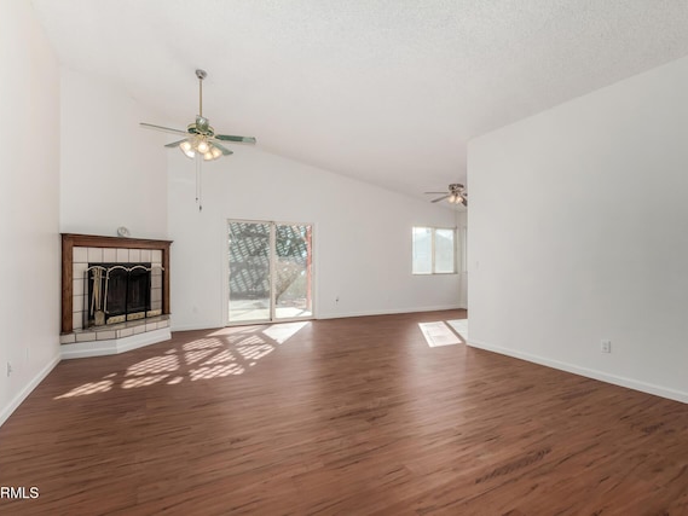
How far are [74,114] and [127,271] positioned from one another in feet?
7.15

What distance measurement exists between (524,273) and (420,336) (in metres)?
1.97

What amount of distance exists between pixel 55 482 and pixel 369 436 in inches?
71.6

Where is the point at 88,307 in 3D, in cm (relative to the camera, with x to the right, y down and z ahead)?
(-345, 67, 448)

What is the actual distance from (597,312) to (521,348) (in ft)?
3.23

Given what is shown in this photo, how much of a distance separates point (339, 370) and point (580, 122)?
12.3 feet

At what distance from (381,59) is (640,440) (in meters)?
3.68

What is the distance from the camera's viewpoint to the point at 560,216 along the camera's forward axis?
3807mm

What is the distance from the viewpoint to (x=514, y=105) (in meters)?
3.84

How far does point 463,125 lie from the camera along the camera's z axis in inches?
173

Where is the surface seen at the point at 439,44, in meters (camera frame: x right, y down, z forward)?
(0.82, -1.85, 2.91)

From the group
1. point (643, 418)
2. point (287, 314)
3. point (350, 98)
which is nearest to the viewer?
point (643, 418)

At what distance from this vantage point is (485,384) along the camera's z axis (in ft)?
10.9

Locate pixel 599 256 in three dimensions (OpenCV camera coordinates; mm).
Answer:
(2623, -12, 3482)

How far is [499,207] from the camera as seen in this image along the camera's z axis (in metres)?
4.45

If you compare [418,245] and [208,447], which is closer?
[208,447]

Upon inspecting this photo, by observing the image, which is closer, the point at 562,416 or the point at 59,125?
the point at 562,416

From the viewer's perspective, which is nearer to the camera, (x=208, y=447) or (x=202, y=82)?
(x=208, y=447)

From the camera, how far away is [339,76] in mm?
3619

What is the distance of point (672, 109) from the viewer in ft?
9.83

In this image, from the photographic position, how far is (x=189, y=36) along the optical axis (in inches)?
133

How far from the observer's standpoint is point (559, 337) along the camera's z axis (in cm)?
382

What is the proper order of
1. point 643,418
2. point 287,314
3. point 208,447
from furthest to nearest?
point 287,314
point 643,418
point 208,447
